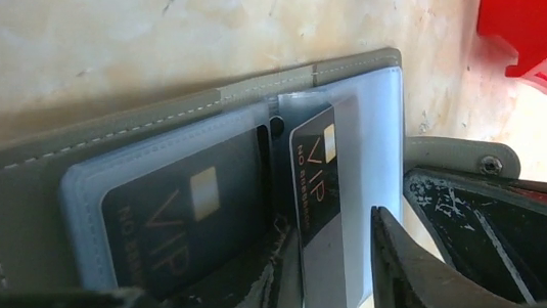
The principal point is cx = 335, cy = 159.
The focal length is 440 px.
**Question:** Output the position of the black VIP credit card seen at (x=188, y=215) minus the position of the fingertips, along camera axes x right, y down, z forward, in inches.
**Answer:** (-1.4, -0.2, -1.7)

